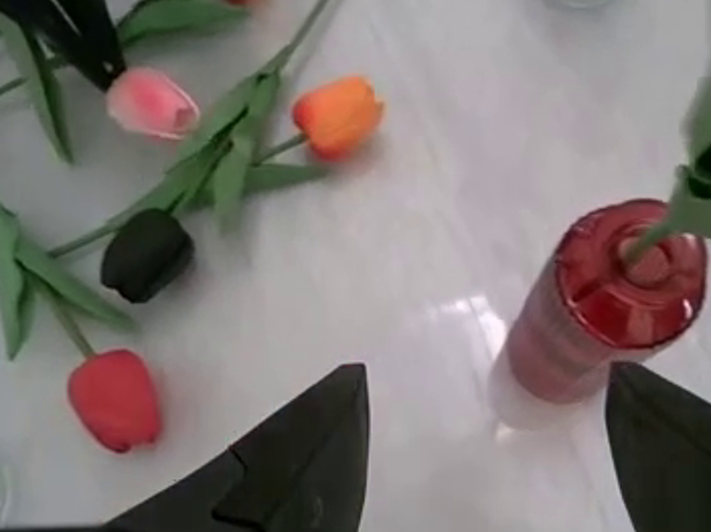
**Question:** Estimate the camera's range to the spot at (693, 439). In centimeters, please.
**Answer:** 7.3 cm

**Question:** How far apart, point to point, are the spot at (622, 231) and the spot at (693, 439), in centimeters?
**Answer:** 13.8 cm

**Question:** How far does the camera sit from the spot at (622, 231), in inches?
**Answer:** 7.9 in

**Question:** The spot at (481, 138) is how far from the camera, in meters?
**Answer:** 0.354 m

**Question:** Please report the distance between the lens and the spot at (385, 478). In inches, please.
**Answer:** 11.6 in

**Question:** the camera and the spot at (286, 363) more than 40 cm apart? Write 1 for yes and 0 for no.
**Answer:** 0

